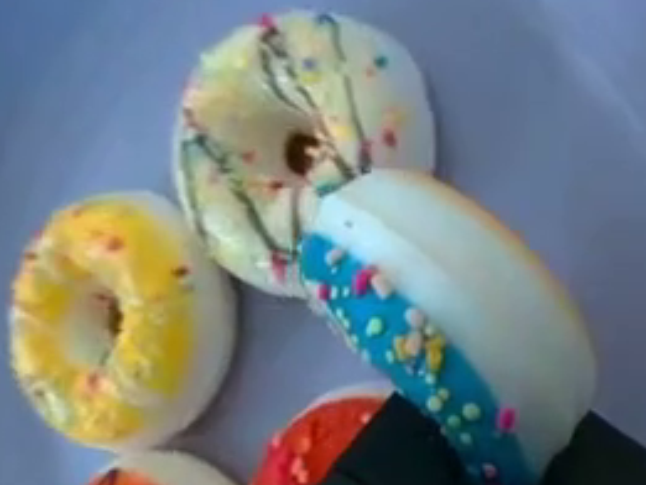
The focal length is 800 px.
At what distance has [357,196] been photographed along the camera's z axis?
94 mm

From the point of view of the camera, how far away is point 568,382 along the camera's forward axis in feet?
0.27

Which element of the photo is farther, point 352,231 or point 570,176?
point 570,176

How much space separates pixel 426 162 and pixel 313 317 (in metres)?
0.04

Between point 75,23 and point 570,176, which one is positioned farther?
point 75,23

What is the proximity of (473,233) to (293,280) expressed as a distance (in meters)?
0.05

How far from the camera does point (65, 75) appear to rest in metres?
0.18

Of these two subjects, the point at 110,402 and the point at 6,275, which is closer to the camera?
the point at 110,402

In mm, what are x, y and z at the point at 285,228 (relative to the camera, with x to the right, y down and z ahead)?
(-6, -2, 131)

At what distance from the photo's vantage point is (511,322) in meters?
0.08

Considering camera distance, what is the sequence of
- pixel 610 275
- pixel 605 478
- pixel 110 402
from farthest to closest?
pixel 110 402 > pixel 610 275 > pixel 605 478

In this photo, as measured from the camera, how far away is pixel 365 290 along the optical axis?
0.09 meters

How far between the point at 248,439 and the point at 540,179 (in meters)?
0.07

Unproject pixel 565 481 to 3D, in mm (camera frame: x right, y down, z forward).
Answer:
(24, 24, 78)

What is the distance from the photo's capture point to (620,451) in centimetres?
7.7

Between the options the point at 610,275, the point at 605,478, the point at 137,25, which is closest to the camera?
the point at 605,478

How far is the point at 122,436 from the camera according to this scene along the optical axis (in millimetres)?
150

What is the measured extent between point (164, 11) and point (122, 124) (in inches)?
1.01

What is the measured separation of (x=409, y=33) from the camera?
0.14 meters

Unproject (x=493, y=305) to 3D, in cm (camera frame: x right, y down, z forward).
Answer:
(1.8, 0.7, 8.3)

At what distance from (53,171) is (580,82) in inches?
4.62

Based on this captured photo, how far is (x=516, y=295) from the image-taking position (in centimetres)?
8.4
